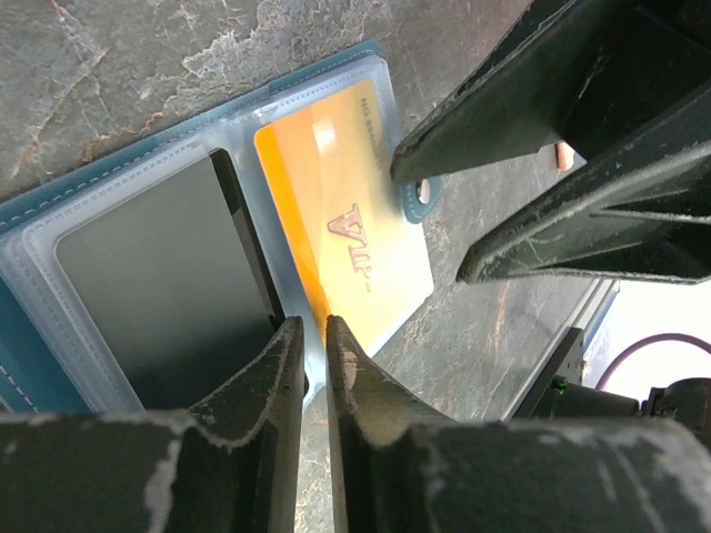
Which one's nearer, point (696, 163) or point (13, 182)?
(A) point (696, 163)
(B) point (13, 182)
B

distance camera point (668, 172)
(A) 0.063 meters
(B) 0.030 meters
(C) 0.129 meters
C

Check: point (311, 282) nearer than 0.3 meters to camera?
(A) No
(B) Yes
B

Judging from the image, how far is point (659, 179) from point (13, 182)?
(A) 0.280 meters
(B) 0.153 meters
B

